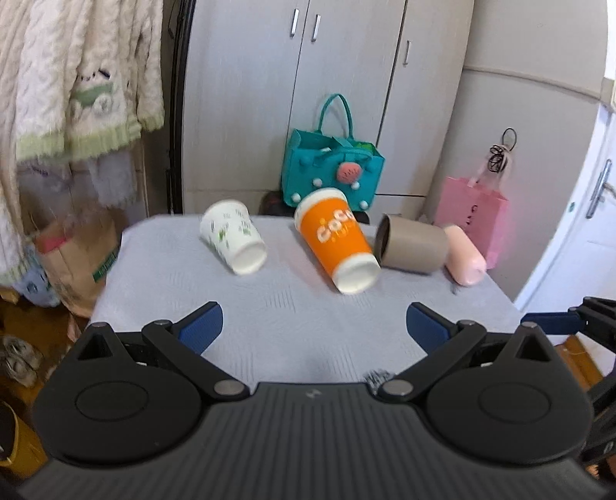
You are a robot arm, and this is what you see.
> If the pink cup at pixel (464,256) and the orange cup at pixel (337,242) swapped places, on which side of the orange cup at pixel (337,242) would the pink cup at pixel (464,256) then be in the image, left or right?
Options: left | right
left
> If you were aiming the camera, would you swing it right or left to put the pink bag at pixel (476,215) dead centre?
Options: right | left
right
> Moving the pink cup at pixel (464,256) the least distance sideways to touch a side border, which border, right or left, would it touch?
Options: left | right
right
